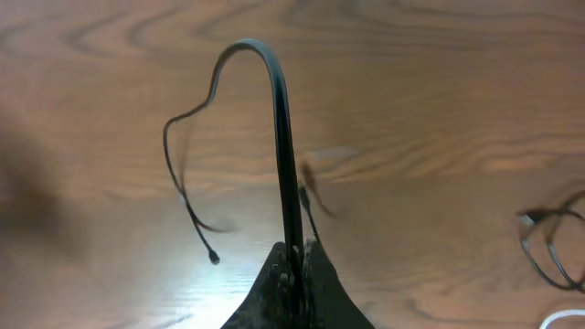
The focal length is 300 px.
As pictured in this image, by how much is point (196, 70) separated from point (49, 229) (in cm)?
32.5

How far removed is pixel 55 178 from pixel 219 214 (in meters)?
0.255

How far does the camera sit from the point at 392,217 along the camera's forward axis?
44.4 centimetres

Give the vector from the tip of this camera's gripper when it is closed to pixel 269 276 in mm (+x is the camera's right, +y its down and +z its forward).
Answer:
(-5, -7, -22)

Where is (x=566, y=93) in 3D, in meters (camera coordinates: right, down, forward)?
(0.427, -0.107, 0.454)

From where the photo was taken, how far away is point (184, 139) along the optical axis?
1.469 feet

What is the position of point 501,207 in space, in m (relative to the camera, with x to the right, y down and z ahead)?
(0.321, 0.068, 0.446)

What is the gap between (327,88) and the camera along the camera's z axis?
452 mm

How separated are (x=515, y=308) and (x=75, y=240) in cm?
66.5

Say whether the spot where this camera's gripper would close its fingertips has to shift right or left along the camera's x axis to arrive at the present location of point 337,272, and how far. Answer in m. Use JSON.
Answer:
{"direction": "right", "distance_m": 0.072}

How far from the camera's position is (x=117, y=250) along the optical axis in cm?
43.9

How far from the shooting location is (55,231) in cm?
44.0

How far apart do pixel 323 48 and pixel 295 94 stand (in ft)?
0.273

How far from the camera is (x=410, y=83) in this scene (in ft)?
1.488

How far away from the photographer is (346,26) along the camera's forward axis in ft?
1.500

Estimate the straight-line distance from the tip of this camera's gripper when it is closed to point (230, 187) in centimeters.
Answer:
36.1

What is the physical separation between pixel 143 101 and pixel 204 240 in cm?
23.0

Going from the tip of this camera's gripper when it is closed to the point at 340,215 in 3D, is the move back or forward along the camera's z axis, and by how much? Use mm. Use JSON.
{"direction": "forward", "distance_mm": 349}

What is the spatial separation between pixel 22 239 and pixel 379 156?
21.64 inches

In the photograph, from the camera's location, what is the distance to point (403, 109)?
452mm

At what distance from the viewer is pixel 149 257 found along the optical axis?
439 millimetres

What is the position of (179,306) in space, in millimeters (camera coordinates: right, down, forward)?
(-163, 213, 436)
